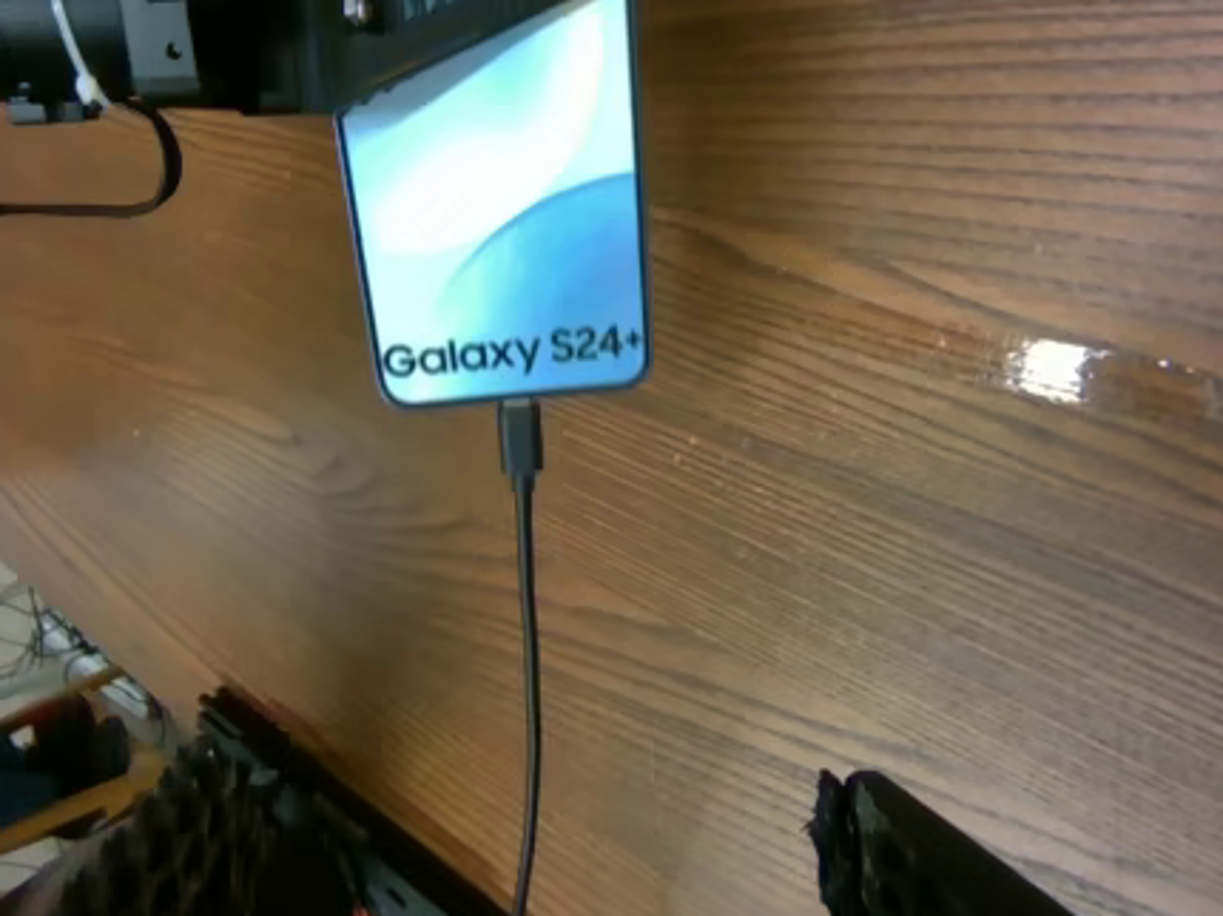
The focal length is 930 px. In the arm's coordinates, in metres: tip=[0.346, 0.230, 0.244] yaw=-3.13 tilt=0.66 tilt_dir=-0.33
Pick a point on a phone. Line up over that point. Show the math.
Phone: pixel (490, 152)
Going straight down, the gripper lands at: (1029, 450)
Gap right in the image ≈ -0.105 m
Gap up in the image ≈ 0.083 m
Image right, in the arm's axes = (cos(yaw), sin(yaw)) = (cos(-3.13), sin(-3.13)) = (-1.000, -0.012)
Image up, in the arm's axes = (-sin(yaw), cos(yaw)) = (0.012, -1.000)
Move = gap right · image right + gap up · image up = -0.105 · (-1.000, -0.012) + 0.083 · (0.012, -1.000) = (0.106, -0.082) m
Goal = tip + move = (0.346, 0.230) + (0.106, -0.082) = (0.452, 0.148) m
Distance to move = √(0.106² + (-0.082)²) = 0.134 m
Lined up to begin with (within 0.02 m)? 0.134 ≥ 0.02, so no
